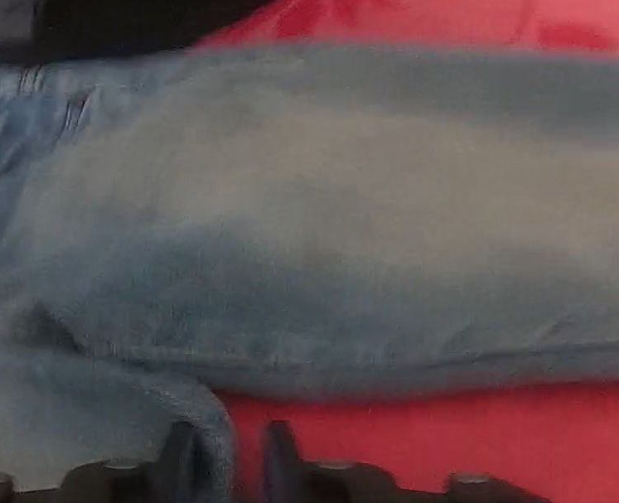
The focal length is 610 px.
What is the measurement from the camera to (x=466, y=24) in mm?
345

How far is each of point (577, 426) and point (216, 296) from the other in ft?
0.393

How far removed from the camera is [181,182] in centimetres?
25.6

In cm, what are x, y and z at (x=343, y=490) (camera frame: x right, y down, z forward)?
(0.6, 3.8, 9.4)

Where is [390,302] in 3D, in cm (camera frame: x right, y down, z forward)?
(2.5, 1.6, 19.2)

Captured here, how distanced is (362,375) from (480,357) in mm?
35

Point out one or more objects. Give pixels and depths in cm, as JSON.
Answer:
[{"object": "blanket", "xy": [609, 467], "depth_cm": 14.6}, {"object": "jeans", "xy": [360, 200], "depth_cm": 22.9}]

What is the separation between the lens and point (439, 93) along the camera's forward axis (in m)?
0.273

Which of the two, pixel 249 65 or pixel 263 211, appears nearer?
pixel 263 211

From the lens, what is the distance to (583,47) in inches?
11.90

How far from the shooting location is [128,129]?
1.018ft

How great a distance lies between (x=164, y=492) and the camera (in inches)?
3.66

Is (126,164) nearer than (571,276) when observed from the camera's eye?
No

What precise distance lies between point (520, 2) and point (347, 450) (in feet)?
0.995

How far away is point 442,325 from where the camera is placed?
0.184 metres

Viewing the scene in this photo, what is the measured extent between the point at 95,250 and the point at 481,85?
0.183 meters

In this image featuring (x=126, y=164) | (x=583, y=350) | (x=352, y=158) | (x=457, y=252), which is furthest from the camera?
(x=126, y=164)

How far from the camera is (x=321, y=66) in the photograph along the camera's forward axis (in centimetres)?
30.4
